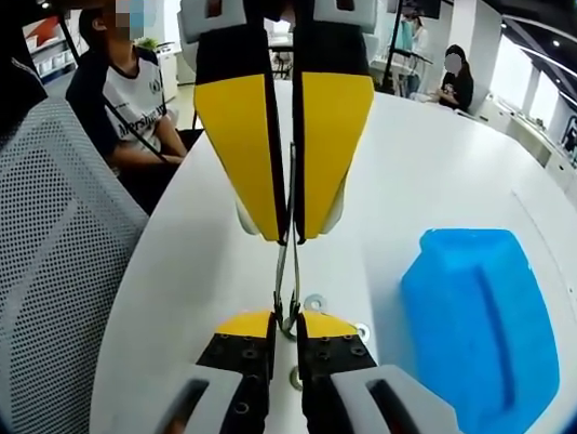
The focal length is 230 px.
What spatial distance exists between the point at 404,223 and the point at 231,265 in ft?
0.55

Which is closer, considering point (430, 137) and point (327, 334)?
point (327, 334)

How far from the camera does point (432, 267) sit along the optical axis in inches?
4.64

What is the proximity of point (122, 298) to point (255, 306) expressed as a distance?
10.7cm

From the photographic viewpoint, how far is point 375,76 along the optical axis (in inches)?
69.24

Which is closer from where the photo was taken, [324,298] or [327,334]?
[327,334]

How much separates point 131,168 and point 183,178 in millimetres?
506

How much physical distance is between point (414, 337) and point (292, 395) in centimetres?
9.1

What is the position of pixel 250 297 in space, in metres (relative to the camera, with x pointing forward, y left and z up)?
(0.152, 0.027, -0.056)

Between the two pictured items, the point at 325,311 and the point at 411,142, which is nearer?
the point at 325,311

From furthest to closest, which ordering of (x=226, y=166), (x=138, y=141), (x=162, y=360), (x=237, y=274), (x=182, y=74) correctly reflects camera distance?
1. (x=182, y=74)
2. (x=138, y=141)
3. (x=237, y=274)
4. (x=162, y=360)
5. (x=226, y=166)

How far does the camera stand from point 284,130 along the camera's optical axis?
331mm

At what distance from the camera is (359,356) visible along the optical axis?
0.221ft

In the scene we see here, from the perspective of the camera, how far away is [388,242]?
0.626 feet

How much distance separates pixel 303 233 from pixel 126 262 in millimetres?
199

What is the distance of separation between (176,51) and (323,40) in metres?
4.03

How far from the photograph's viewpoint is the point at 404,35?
116.9 cm

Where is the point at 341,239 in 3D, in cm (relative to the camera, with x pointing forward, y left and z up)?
(19.2, -4.6, -2.0)

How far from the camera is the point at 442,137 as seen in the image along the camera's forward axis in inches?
15.33

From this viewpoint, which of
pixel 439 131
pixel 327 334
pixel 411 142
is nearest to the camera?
pixel 327 334

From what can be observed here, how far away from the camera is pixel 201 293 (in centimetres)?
14.9

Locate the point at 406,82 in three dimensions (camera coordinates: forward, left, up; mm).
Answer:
(1746, -1165, 1308)

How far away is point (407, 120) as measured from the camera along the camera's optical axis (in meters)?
0.43
